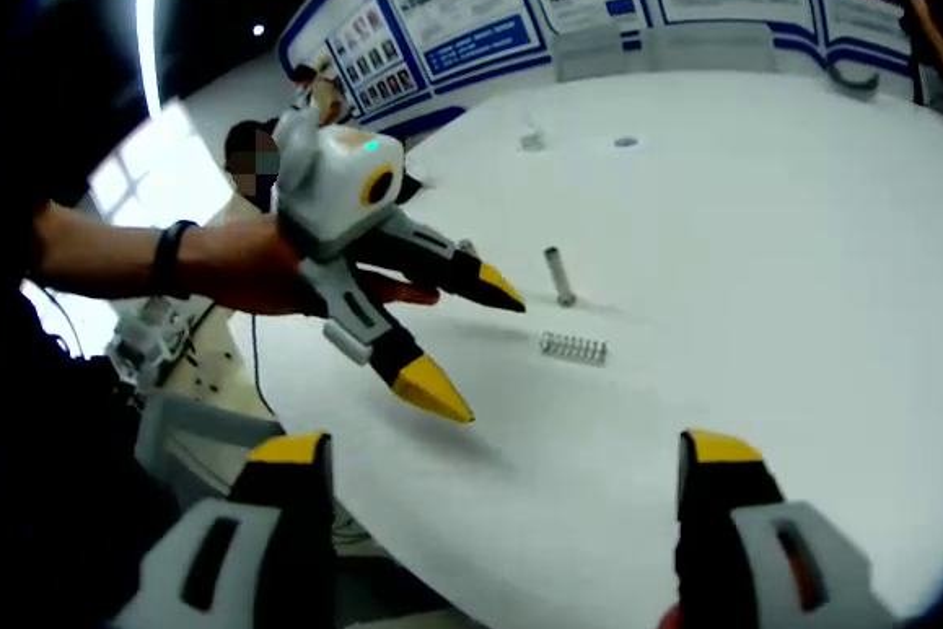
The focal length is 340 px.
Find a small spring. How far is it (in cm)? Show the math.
Location: (564, 346)
Opposite edges: (539, 342), (607, 354)
Span in pixels = √((607 - 539)² + (354 - 342)²) = 69 px
Actual span ≈ 5.3 cm
Depth = focal length · actual span / span in pixels = 340 · 5.3 / 69 = 26.1 cm
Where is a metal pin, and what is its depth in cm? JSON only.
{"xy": [554, 259], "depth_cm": 26.3}
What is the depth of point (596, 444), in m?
0.19
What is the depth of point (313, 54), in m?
2.85
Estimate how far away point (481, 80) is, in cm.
238.2
